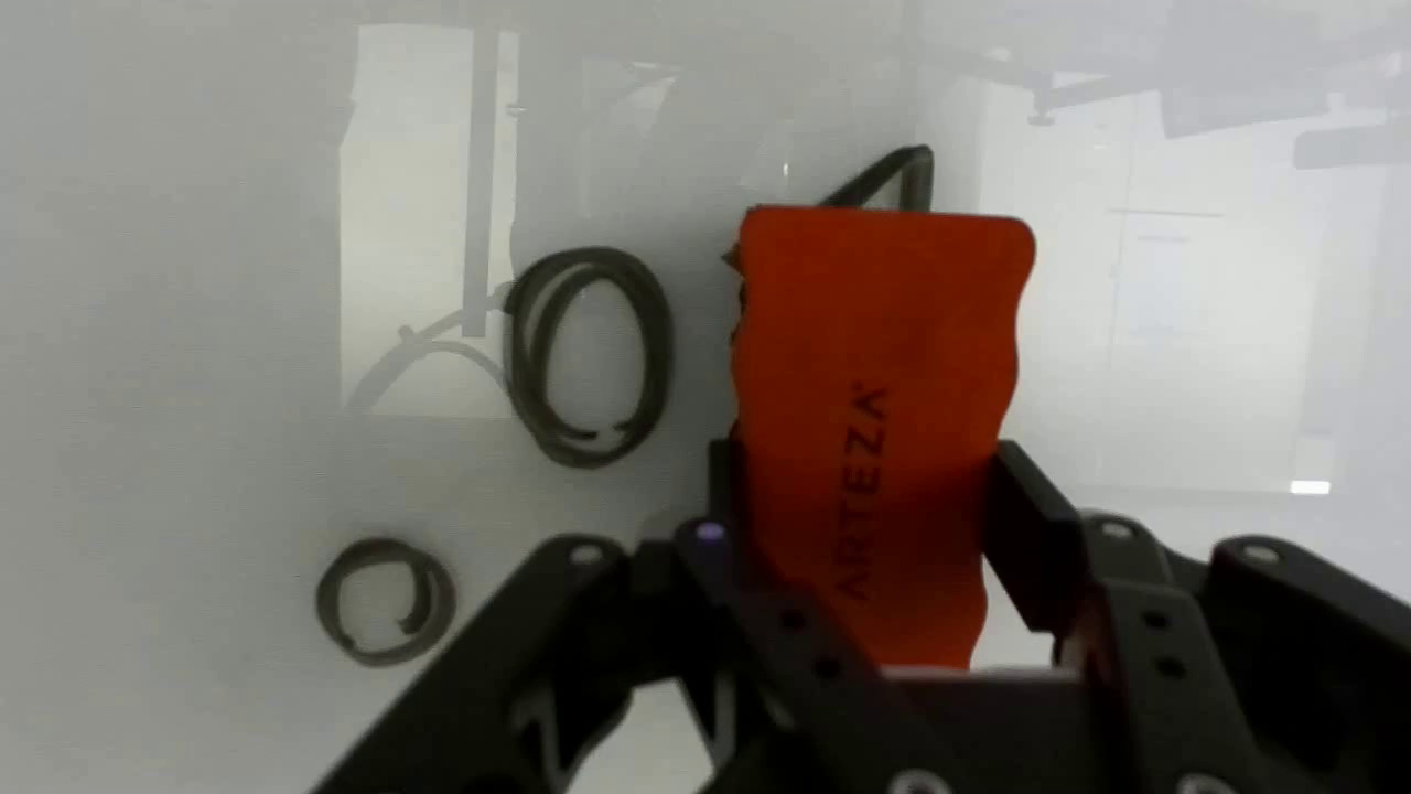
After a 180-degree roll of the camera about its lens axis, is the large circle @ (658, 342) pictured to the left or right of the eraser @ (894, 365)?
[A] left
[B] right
B
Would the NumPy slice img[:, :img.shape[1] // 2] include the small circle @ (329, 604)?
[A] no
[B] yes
B
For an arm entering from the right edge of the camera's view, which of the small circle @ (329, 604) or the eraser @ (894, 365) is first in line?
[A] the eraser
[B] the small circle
A
